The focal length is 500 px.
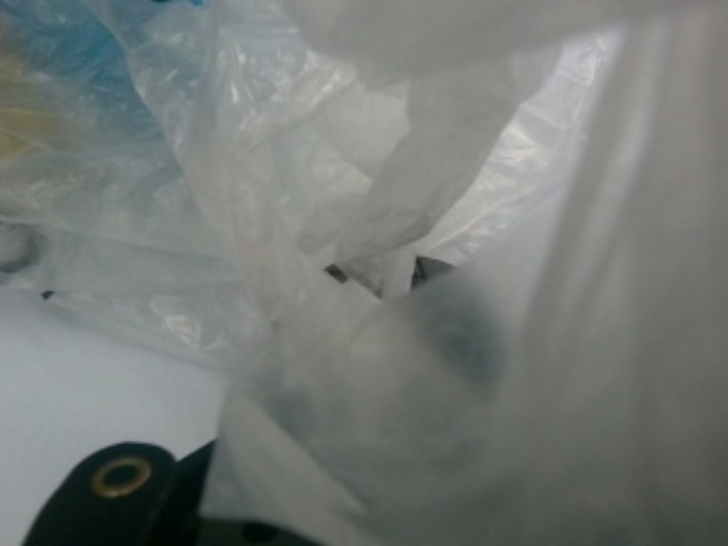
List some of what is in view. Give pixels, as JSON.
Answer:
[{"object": "film", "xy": [242, 205]}]

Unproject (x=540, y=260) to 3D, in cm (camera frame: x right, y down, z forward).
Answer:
(4.7, -0.3, 13.4)

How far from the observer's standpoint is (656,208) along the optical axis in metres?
0.157

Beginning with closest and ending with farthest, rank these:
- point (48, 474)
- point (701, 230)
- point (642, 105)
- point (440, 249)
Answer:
point (48, 474) → point (440, 249) → point (701, 230) → point (642, 105)

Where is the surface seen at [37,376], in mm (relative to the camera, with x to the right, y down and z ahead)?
(-78, 25, 115)

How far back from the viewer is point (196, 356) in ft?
0.374

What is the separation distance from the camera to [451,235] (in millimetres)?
135

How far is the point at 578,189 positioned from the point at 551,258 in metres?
0.034

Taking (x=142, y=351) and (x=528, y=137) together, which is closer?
(x=142, y=351)

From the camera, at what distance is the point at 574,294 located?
12.8 centimetres

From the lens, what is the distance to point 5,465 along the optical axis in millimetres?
105

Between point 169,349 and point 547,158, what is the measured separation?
0.127 metres

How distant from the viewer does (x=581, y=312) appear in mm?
124

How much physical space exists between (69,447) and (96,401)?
1.1 cm

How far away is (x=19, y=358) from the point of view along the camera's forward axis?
0.118 metres

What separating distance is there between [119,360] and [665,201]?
16.6cm

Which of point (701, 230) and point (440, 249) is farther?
point (701, 230)

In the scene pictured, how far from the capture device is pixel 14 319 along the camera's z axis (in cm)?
12.3
